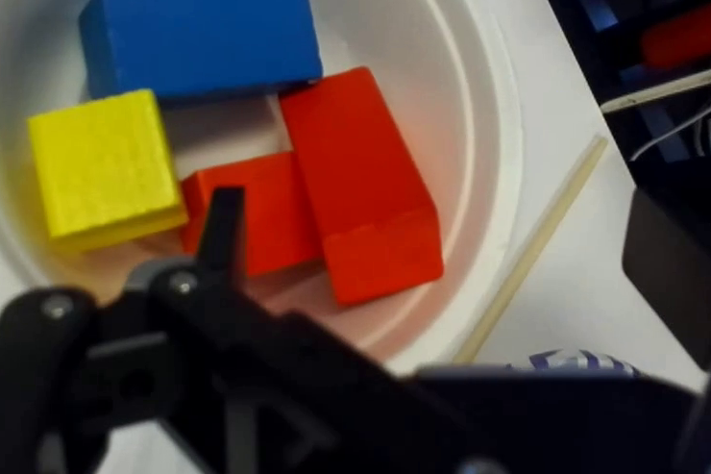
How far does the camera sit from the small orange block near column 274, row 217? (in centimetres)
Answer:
Roughly 18.4 centimetres.
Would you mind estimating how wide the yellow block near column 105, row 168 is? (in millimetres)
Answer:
Roughly 31 millimetres.
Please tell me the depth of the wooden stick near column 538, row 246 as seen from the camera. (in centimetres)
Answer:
Roughly 27.1 centimetres.
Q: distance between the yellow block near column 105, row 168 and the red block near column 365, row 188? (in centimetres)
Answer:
Roughly 6.5 centimetres.
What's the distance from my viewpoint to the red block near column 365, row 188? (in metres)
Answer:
Roughly 0.182 metres.
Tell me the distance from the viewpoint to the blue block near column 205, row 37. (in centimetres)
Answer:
Roughly 18.7 centimetres.
